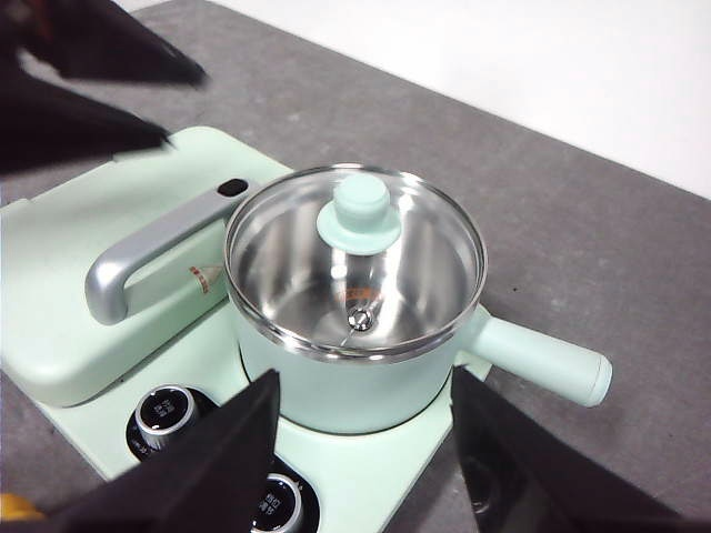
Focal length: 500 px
Tell me the gap between the fingertips and the curved grey handle seen at (x=107, y=277). Reply in plain English.
Distance from the claw tips to the curved grey handle seen at (x=107, y=277) is estimated at 9.5 inches.
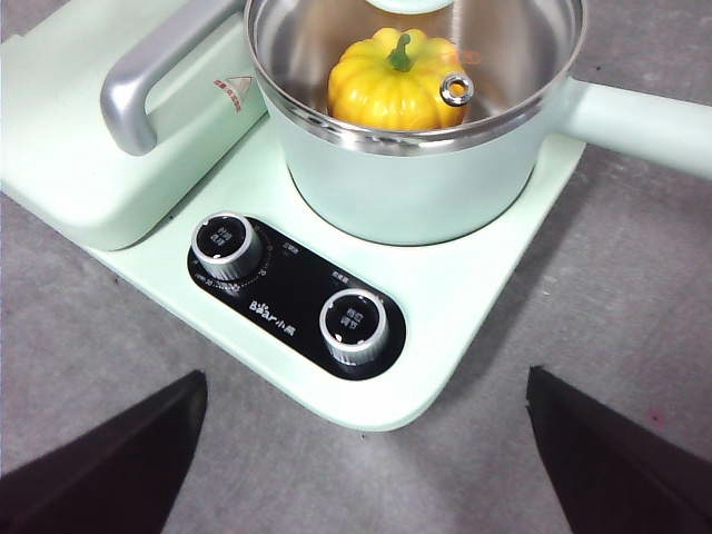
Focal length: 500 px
Tell me the gap between the fingertips and the curved grey handle seen at (x=129, y=80). Reply in plain English.
Distance from the claw tips to the curved grey handle seen at (x=129, y=80) is estimated at 8.6 inches.
